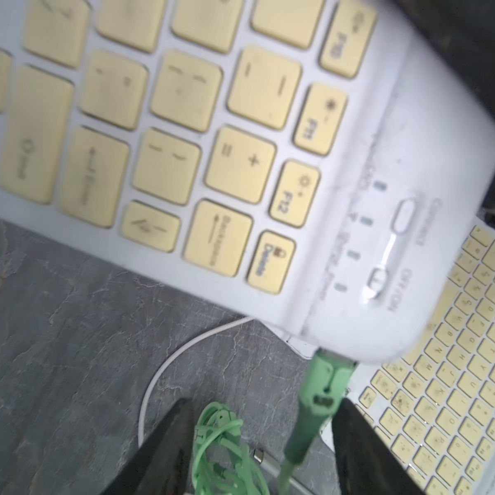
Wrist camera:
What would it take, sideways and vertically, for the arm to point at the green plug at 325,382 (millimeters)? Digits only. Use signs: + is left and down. -16, -28
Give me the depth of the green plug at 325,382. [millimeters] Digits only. 71
